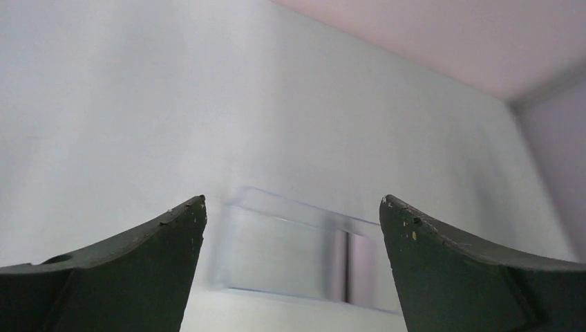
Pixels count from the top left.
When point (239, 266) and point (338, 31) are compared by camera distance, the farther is point (338, 31).
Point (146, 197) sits 300 millimetres from the camera.
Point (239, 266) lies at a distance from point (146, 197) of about 119 millimetres.
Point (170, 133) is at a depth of 340 millimetres.
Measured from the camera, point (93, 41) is 342 millimetres away.
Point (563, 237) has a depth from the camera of 661 millimetres.
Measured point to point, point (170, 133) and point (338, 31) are 400 millimetres apart.
